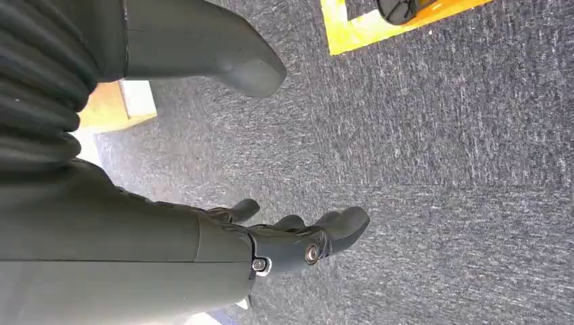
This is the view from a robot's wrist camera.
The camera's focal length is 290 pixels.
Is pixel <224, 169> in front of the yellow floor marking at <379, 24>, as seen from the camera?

no

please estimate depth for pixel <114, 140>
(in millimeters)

roughly 2012mm

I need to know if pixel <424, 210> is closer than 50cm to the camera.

no

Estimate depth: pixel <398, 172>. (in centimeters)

roughly 65.3cm

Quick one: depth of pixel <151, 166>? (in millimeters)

roughly 1666mm

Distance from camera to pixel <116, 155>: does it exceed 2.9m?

no

